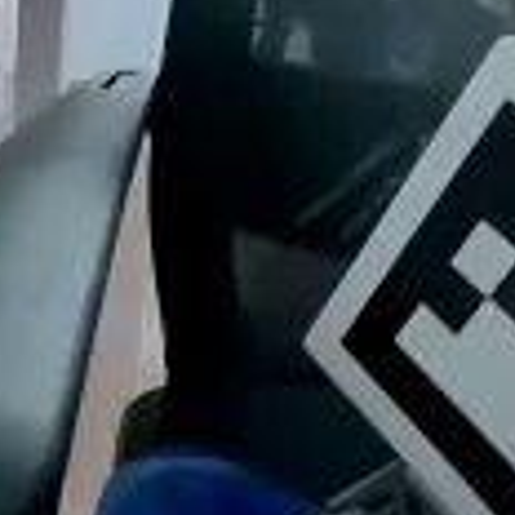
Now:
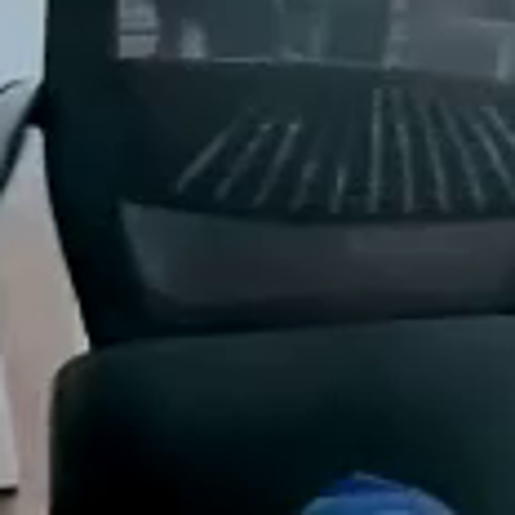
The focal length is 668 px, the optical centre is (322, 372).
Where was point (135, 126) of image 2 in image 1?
[259, 145]
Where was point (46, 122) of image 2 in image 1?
[158, 123]
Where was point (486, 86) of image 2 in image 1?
out of view
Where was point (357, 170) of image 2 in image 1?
hidden
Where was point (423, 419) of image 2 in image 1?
out of view
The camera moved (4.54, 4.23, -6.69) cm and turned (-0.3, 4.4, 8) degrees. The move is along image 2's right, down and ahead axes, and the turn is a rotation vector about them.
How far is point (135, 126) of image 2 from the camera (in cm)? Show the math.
Same point in image 1: (259, 145)
Lens distortion: too large to triangulate
Estimated depth: about 42.0 cm
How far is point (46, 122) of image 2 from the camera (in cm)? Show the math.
Same point in image 1: (158, 123)
Lens distortion: too large to triangulate
Estimated depth: about 39.0 cm
